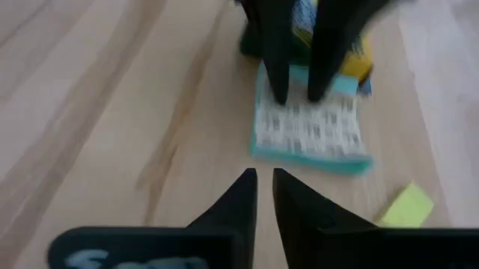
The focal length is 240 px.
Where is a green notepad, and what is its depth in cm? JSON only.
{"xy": [408, 212], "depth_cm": 15.0}
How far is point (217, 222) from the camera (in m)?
0.060
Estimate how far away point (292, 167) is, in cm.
15.2
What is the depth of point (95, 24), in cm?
16.7
